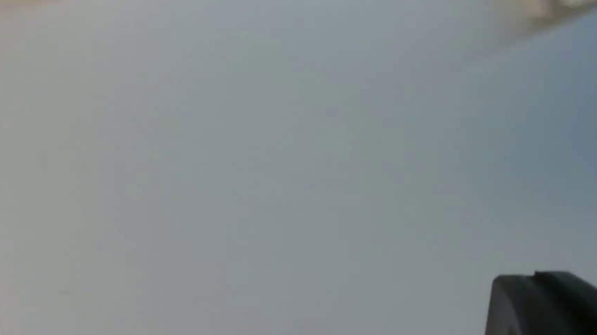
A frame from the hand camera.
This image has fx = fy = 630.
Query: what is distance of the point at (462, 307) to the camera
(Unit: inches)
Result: Estimated at 10.0 inches.
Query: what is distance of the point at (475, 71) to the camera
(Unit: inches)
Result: Estimated at 9.8 inches.
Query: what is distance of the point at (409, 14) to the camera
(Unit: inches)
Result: Estimated at 9.6 inches.
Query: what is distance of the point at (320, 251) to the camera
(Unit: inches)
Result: Estimated at 9.5 inches.
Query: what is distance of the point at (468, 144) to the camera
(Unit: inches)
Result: Estimated at 9.8 inches.
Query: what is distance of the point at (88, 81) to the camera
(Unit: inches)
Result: Estimated at 8.6 inches.
